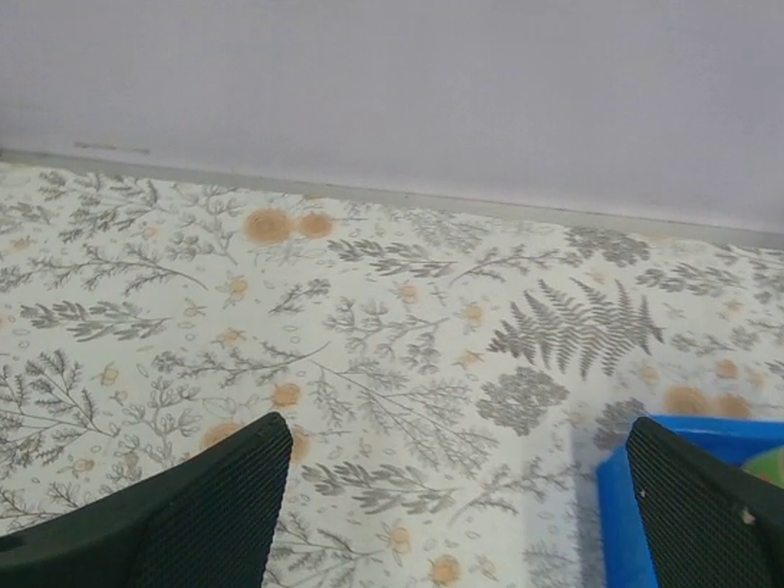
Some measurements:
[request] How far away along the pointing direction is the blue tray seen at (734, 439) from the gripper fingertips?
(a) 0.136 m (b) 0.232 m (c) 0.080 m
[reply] a
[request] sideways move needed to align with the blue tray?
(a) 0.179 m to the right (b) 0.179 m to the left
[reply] a
